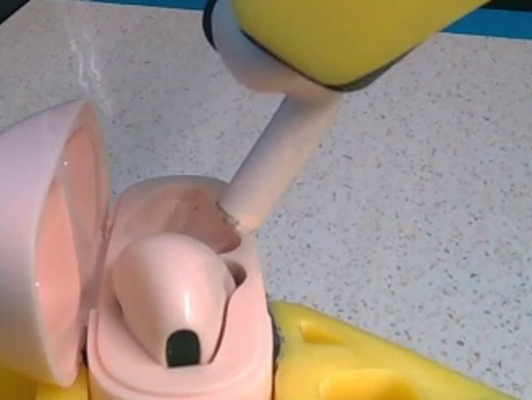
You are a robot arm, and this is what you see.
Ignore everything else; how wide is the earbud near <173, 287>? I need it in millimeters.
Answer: I'd estimate 13 mm.
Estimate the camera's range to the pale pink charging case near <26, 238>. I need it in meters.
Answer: Looks like 0.060 m.
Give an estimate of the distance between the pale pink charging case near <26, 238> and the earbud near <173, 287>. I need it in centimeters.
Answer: It's about 1.6 cm.
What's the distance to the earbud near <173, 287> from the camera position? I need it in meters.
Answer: It's 0.064 m away.
